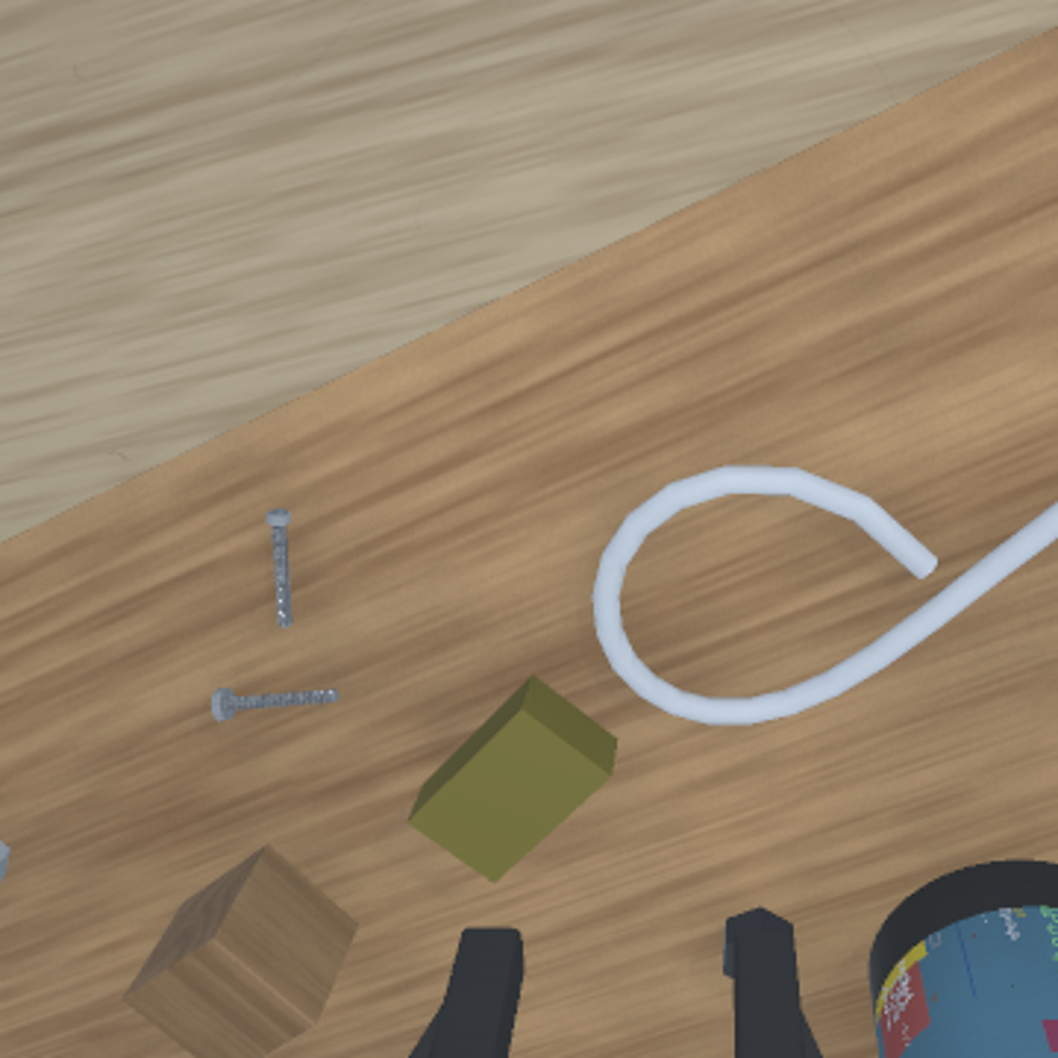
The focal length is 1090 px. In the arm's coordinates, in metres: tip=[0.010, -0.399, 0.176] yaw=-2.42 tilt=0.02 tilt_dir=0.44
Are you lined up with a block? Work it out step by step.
Block: at (515, 780)
Where the gripper would land: (667, 613)
Gap right in the image ~ -0.033 m
Gap up in the image ~ -0.034 m
Image right, in the arm's axes = (cos(yaw), sin(yaw)) = (cos(-2.42), sin(-2.42)) = (-0.751, -0.661)
Image up, in the arm's axes = (-sin(yaw), cos(yaw)) = (0.661, -0.751)
Move = gap right * image right + gap up * image up = -0.033 * (-0.751, -0.661) + (-0.034) * (0.661, -0.751) = (0.002, 0.047) m
New position = tip + move = (0.010, -0.399) + (0.002, 0.047) = (0.012, -0.352) m
Distance to move = sqrt(0.002**2 + 0.047**2) = 0.047 m
Lined up (within 0.02 m)? 0.047 >= 0.02, so no
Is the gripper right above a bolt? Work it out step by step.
Bolt: at (280, 562)
Where the gripper would land: (667, 613)
Gap right in the image ~ -0.079 m
Gap up in the image ~ 0.013 m
Image right, in the arm's axes = (cos(yaw), sin(yaw)) = (cos(-2.42), sin(-2.42)) = (-0.751, -0.661)
Image up, in the arm's axes = (-sin(yaw), cos(yaw)) = (0.661, -0.751)
Move = gap right * image right + gap up * image up = -0.079 * (-0.751, -0.661) + 0.013 * (0.661, -0.751) = (0.068, 0.042) m
New position = tip + move = (0.010, -0.399) + (0.068, 0.042) = (0.078, -0.357) m
Distance to move = sqrt(0.068**2 + 0.042**2) = 0.080 m
Lined up (within 0.02 m)? 0.080 >= 0.02, so no
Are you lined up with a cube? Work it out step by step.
Cube: at (245, 962)
Where the gripper would land: (667, 613)
Gap right in the image ~ -0.090 m
Gap up in the image ~ -0.071 m
Image right, in the arm's axes = (cos(yaw), sin(yaw)) = (cos(-2.42), sin(-2.42)) = (-0.751, -0.661)
Image up, in the arm's axes = (-sin(yaw), cos(yaw)) = (0.661, -0.751)
Move = gap right * image right + gap up * image up = -0.090 * (-0.751, -0.661) + (-0.071) * (0.661, -0.751) = (0.021, 0.113) m
New position = tip + move = (0.010, -0.399) + (0.021, 0.113) = (0.031, -0.286) m
Distance to move = sqrt(0.021**2 + 0.113**2) = 0.115 m
Lined up (within 0.02 m)? 0.115 >= 0.02, so no
